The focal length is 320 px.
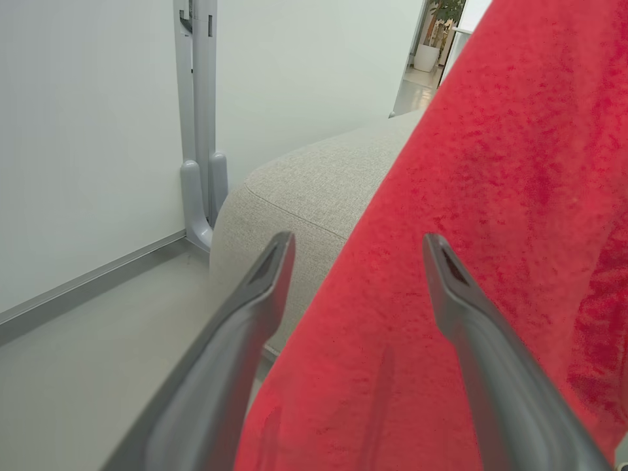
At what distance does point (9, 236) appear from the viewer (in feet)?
1.550

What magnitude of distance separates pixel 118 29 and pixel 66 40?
7.1cm

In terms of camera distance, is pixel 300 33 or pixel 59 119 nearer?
pixel 59 119

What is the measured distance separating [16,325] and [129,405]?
0.264 metres

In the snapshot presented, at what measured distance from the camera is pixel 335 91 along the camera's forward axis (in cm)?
97.7

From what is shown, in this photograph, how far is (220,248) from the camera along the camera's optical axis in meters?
0.465

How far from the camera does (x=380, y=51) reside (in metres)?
1.089

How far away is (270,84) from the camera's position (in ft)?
2.452

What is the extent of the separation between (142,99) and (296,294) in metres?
0.417

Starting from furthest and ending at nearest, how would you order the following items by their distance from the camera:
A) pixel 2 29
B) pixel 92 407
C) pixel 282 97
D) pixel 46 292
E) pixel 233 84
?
pixel 282 97 > pixel 233 84 > pixel 46 292 > pixel 92 407 > pixel 2 29

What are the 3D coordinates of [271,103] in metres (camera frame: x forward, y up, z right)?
(0.779, 0.323, -0.101)

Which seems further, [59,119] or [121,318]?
[121,318]

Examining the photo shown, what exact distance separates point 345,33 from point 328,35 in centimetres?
8.9

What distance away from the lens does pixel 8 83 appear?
1.288 ft

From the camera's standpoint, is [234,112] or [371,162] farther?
[234,112]

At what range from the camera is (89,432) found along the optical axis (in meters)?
0.461

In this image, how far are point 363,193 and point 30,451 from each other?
1.797ft

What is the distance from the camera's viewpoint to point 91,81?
46.4cm

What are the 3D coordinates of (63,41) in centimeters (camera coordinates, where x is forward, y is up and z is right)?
(41.6, 25.0, -32.2)

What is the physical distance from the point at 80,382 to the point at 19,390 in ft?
0.259

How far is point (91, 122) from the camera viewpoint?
490 mm

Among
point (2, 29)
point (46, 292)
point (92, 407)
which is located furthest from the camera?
point (46, 292)

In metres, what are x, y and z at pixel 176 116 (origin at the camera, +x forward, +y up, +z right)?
(0.597, 0.217, -0.248)
